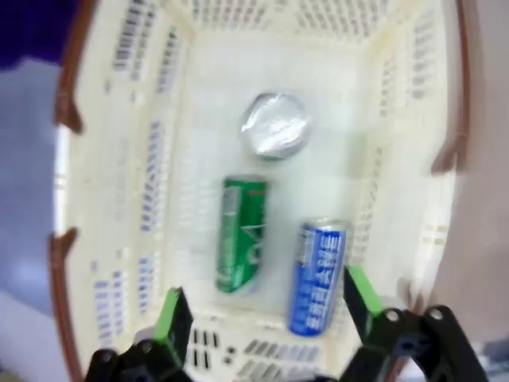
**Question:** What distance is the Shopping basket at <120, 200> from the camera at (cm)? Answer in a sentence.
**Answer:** From the viewpoint of this photo, the Shopping basket at <120, 200> is 24.3 cm away.

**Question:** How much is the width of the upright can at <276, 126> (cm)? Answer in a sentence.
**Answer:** The physical width of the upright can at <276, 126> comes out to 5.1 cm.

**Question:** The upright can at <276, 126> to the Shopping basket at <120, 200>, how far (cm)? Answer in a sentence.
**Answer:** The distance of the upright can at <276, 126> from the Shopping basket at <120, 200> is about 15.4 cm.

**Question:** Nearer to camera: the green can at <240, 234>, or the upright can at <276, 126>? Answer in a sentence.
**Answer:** Comparing the green can at <240, 234> with the upright can at <276, 126>, the nearer to the camera is the upright can.

